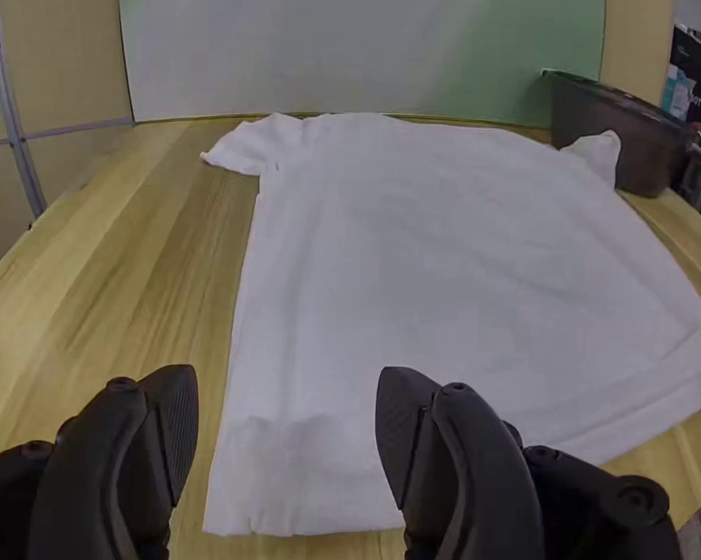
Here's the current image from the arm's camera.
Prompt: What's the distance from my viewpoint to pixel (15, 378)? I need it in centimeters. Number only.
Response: 16.7

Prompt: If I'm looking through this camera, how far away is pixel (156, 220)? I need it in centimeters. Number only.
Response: 33.5

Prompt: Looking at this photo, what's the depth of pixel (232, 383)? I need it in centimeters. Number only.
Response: 21.0

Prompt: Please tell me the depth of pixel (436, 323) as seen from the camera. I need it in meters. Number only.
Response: 0.264

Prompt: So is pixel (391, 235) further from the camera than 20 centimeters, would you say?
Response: yes

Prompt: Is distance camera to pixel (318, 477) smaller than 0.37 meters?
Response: yes

